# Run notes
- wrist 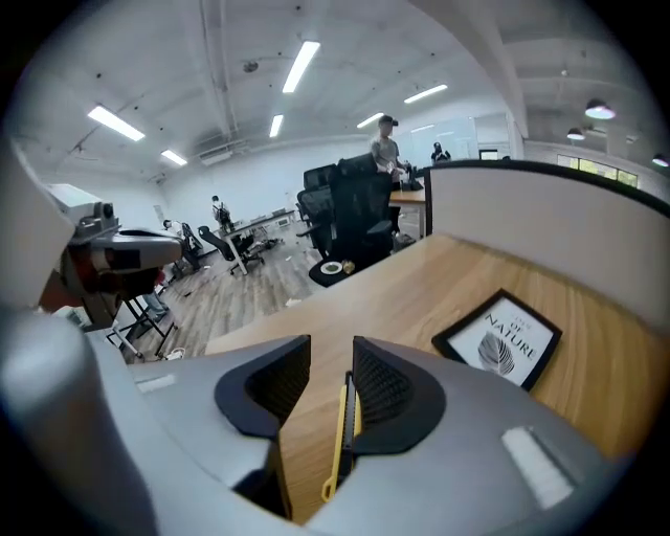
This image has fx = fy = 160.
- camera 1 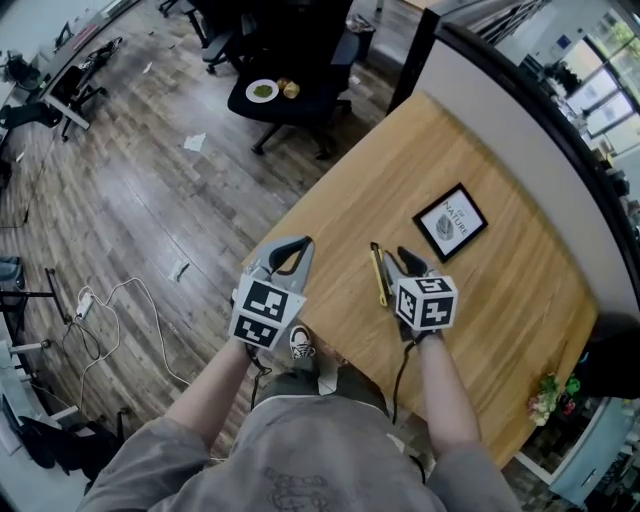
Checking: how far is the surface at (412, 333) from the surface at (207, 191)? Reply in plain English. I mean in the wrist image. I'd say 20.3 ft.
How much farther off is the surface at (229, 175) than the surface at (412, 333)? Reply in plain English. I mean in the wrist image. Roughly 12.9 ft farther from the camera.
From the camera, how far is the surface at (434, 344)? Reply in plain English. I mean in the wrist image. About 0.7 ft from the camera.
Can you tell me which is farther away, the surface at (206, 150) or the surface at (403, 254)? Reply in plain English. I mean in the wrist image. The surface at (206, 150) lies farther out.
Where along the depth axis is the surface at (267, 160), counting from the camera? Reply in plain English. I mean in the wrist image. It's 14.6 ft away.
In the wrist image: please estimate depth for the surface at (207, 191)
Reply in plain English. 13.2 ft from the camera.
